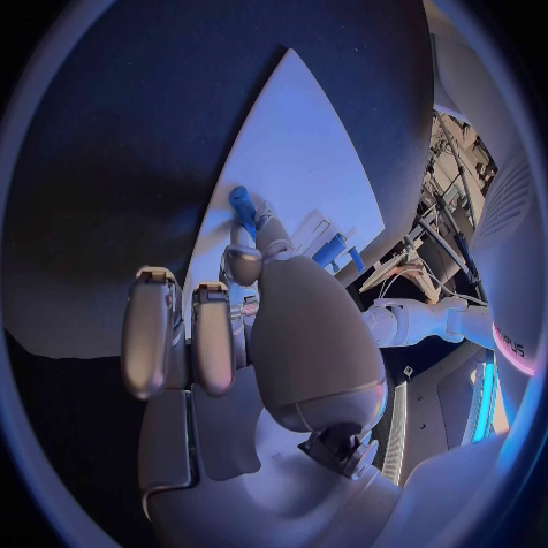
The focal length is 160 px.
the depth at the point at 393,204? (Unit: meters) Return JSON. Answer: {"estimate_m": 0.252}
Would you say the peg at 242,206 sits under 0.06 meters away from the camera? Return JSON. Answer: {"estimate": false}
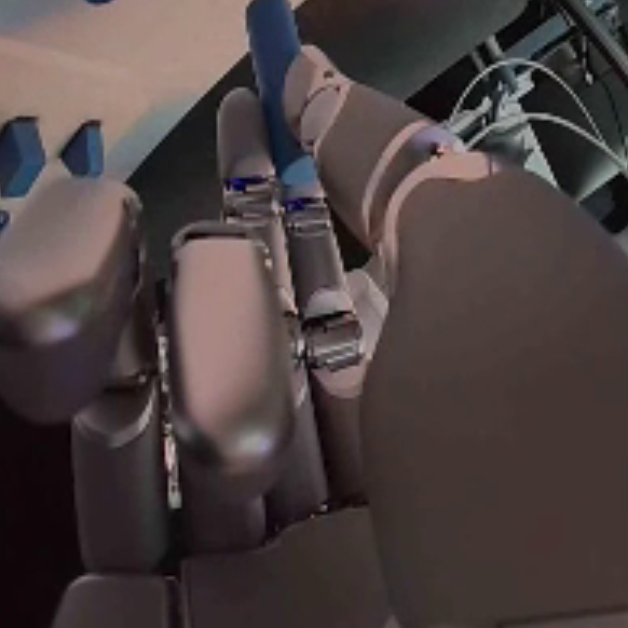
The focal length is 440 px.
the depth at the point at 241,66? (Unit: meters) Return JSON. Answer: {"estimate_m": 0.244}
Would you say the point at 69,21 sits under 0.078 meters away from the camera? Return JSON. Answer: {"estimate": false}
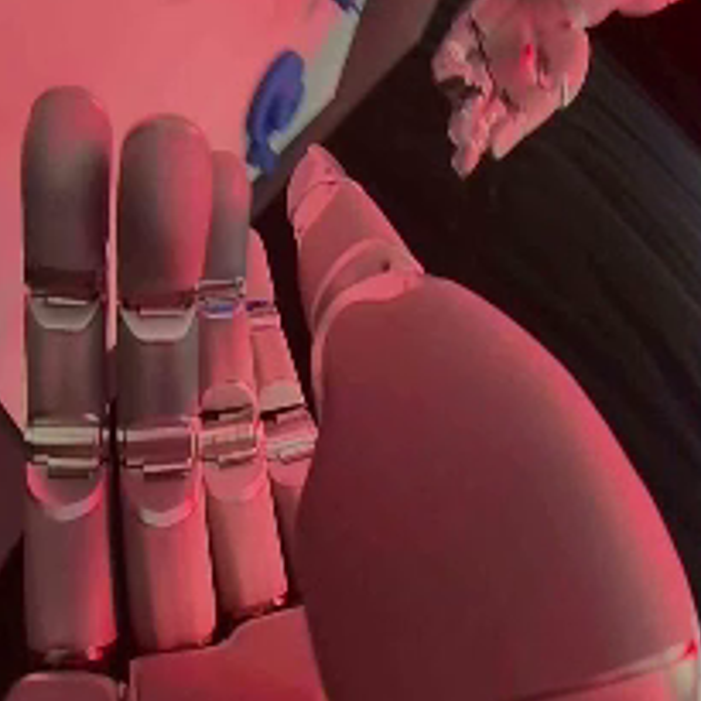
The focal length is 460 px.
the depth at the point at 617,159? (Unit: meters) Return JSON. Answer: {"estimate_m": 1.683}
Would you say the point at 603,333 sits under 0.8 meters away from the camera? Return JSON. Answer: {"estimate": false}
